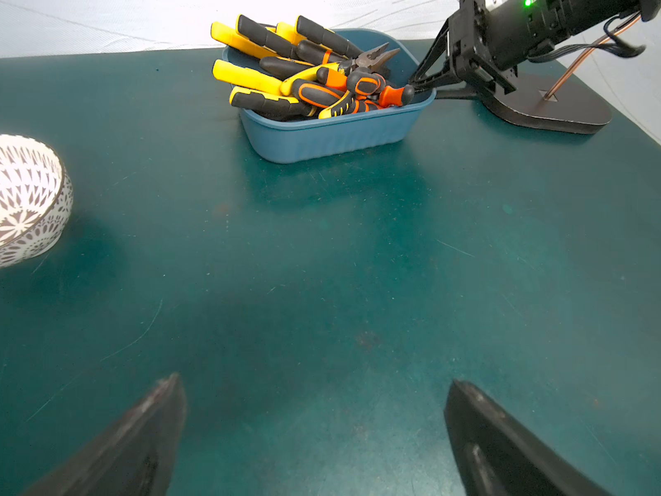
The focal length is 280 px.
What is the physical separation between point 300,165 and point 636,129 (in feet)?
1.977

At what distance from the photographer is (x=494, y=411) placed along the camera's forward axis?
79mm

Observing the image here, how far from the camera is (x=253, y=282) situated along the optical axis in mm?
255

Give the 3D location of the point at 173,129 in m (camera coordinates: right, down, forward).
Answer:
(-0.191, -0.135, 0.324)

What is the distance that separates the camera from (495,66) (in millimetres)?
269

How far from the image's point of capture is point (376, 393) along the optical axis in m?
0.232

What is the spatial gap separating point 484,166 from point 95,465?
1.466 feet

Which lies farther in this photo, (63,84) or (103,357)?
(63,84)

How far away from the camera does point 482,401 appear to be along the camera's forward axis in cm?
8.3

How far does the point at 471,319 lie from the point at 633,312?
19.1 centimetres

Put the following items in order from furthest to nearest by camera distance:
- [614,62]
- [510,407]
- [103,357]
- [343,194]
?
[614,62]
[343,194]
[510,407]
[103,357]

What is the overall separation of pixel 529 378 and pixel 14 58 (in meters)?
0.679

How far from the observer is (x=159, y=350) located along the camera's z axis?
0.216 m

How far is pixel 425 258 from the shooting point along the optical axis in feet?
0.987

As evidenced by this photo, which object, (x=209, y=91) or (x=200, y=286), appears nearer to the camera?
(x=200, y=286)

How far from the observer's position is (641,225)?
15.18 inches

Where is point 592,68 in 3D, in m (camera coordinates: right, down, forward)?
(0.509, -0.328, 0.560)
